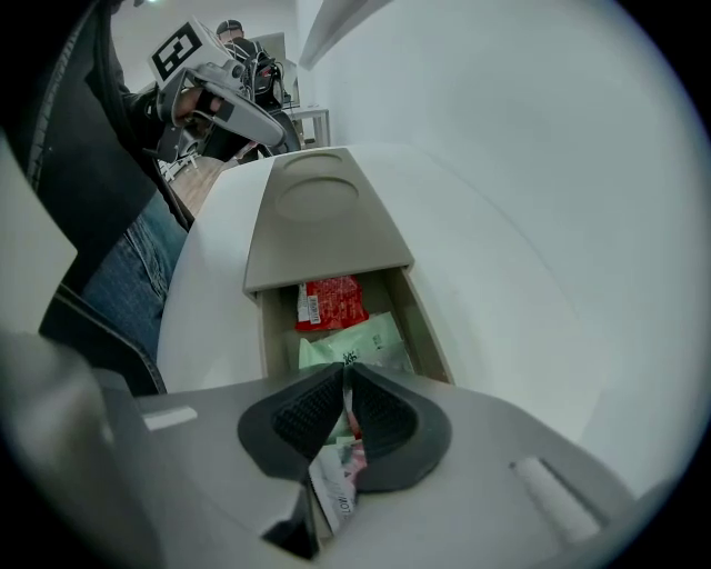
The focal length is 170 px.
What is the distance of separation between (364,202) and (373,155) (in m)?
0.36

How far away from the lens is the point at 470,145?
10.76 inches

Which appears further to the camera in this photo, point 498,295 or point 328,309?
point 498,295

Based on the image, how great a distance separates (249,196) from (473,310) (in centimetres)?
41.4

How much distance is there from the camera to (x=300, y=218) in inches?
5.24

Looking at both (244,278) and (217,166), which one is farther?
(217,166)

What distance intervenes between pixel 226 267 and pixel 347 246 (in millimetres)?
183

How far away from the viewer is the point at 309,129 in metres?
2.44

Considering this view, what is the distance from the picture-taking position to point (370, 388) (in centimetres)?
8.1

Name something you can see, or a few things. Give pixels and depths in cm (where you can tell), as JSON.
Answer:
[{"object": "red packet", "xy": [329, 302], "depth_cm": 14.4}, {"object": "small white-and-red packet", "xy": [333, 488]}, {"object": "pale green packet", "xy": [353, 343], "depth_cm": 12.6}]

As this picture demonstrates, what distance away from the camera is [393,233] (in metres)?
0.12

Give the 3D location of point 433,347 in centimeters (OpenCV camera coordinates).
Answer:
(5.3, 4.3, 9.9)

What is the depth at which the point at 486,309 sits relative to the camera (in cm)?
16.5

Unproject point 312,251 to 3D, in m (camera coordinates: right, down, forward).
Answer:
(-0.028, -0.021, 0.114)

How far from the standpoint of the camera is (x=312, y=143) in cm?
253.8

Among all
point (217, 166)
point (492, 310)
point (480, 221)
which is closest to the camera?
point (492, 310)

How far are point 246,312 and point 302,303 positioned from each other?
0.08m

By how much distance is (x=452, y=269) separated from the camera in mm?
193
